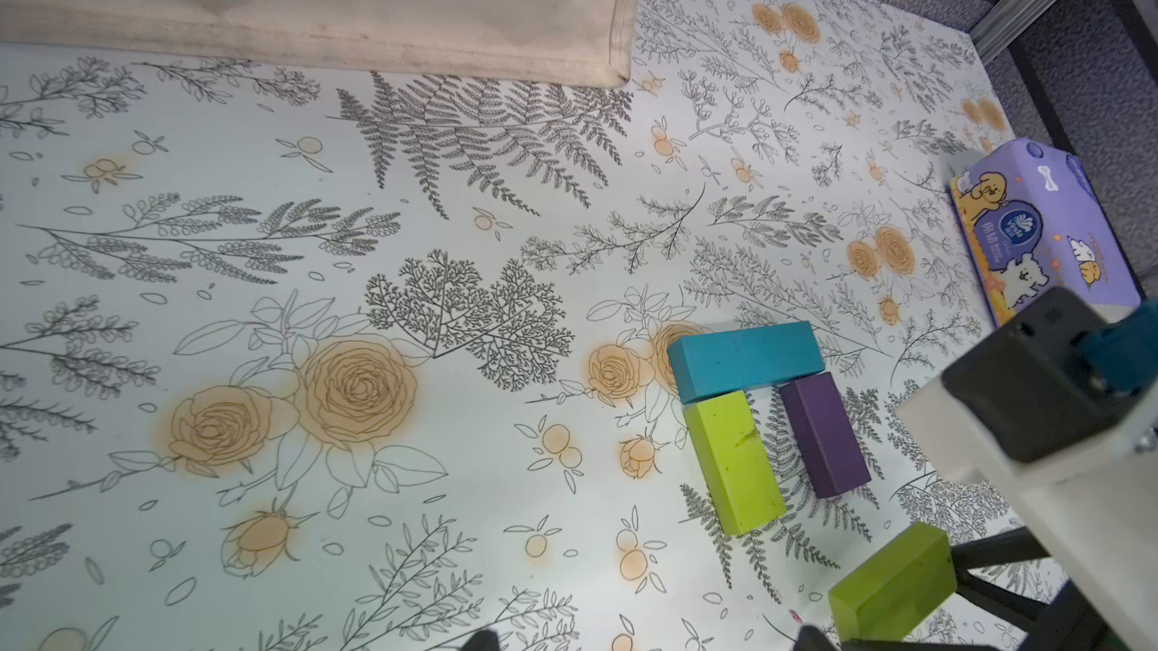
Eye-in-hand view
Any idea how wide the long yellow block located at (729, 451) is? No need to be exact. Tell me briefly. 0.03 m or so.
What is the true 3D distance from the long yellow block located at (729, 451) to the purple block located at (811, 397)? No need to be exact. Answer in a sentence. I get 0.06 m.
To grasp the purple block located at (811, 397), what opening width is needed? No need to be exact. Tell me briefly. Somewhere near 0.03 m.
